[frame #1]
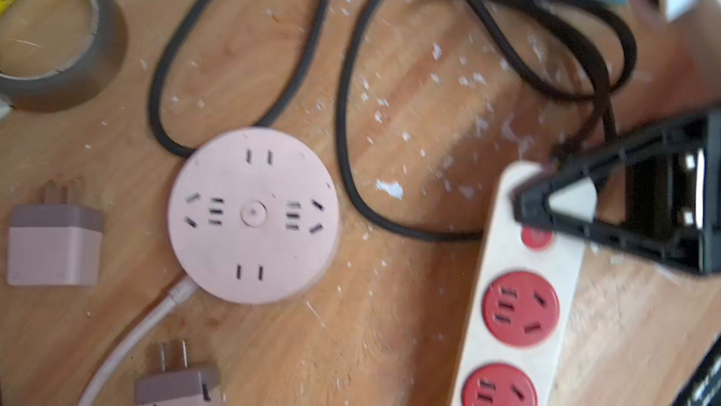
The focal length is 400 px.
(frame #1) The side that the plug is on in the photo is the left.
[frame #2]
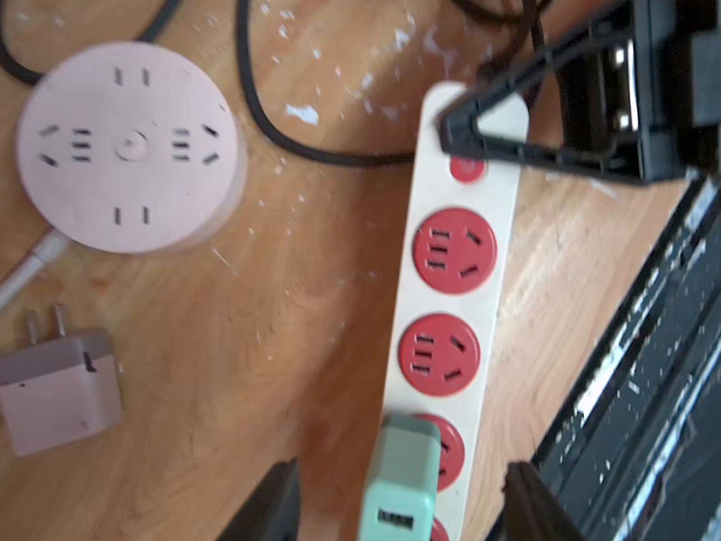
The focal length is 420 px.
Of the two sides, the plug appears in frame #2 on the left.
